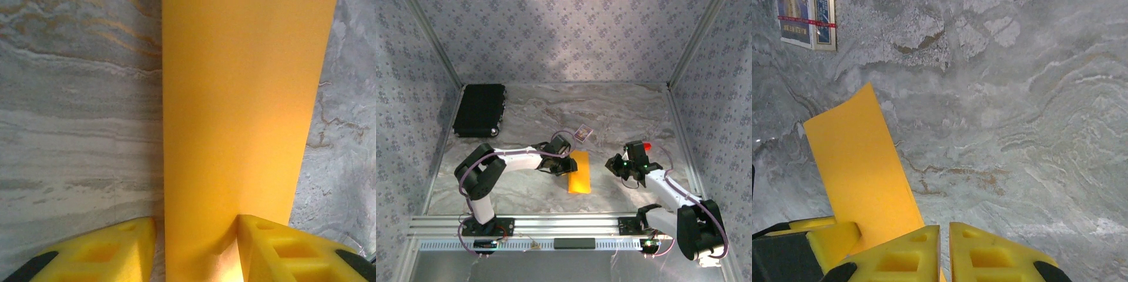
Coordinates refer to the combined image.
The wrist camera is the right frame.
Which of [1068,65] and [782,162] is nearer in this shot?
[1068,65]

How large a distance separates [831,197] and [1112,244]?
22.0cm

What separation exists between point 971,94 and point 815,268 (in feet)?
0.518

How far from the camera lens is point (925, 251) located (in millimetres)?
70

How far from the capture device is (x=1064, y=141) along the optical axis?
100 mm

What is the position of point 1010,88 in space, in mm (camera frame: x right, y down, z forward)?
(31, -23, 110)

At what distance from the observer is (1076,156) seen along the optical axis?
98mm

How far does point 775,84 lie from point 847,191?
186 millimetres

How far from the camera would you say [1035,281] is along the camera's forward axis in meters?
0.055

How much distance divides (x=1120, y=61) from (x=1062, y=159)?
41 millimetres

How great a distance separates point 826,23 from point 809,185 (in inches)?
7.93

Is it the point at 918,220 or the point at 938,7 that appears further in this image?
the point at 918,220

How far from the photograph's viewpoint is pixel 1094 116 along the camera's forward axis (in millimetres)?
91

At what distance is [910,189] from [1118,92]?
13.2cm

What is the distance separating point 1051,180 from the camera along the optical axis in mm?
107

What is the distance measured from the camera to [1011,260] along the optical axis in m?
0.068

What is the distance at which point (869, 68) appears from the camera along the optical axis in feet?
0.567

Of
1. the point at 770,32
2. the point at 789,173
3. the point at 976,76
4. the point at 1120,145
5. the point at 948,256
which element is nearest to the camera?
the point at 1120,145

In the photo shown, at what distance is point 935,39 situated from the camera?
5.13 inches

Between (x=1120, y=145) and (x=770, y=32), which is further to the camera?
(x=770, y=32)

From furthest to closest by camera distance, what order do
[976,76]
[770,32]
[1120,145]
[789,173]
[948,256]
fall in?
[789,173] → [770,32] → [948,256] → [976,76] → [1120,145]

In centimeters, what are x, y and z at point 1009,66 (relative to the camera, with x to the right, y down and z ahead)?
(3.0, -3.3, 10.8)

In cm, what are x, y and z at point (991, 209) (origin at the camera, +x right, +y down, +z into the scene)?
(2.7, 3.7, 13.3)
